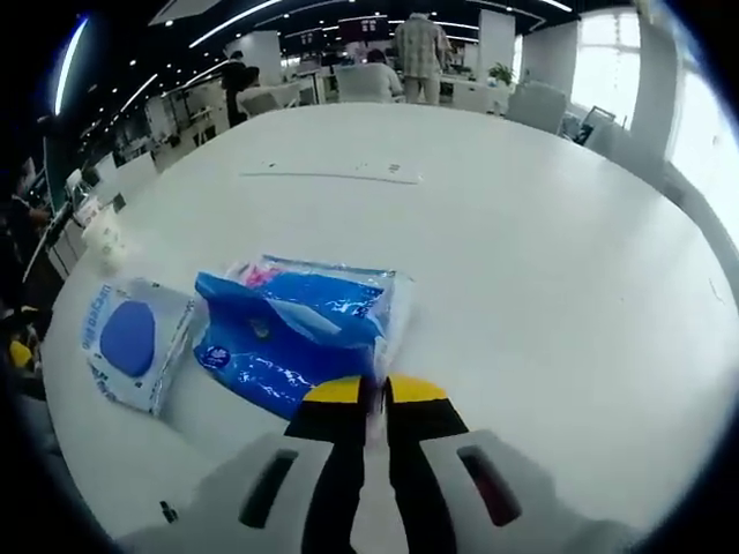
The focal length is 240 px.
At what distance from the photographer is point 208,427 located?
0.418ft

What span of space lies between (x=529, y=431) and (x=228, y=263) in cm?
32.5

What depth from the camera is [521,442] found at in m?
0.116

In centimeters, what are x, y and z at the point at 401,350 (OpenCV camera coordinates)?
(2.0, 5.7, 17.3)

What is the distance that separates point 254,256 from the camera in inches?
9.67

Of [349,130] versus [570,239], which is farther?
[349,130]

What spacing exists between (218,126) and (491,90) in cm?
436.1

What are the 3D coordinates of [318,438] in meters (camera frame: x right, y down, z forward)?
(-0.018, 0.052, 0.063)

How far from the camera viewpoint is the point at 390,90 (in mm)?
1717

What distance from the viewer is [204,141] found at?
3451mm

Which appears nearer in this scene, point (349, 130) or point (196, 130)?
point (349, 130)

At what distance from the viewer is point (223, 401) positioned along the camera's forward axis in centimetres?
14.1

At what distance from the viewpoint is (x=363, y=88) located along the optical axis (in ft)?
5.609

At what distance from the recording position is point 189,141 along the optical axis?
3.300 meters

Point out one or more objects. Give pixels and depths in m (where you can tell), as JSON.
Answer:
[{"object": "thin pale strip", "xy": [335, 177], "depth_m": 0.355}, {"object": "table", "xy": [555, 264], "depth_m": 0.220}, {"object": "blue bag", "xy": [299, 329]}, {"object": "wipes pack", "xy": [132, 341]}, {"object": "cup", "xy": [106, 237]}]

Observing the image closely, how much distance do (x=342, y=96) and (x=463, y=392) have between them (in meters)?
2.442

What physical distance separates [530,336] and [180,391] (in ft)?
0.998

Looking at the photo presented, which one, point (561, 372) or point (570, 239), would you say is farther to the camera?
point (570, 239)
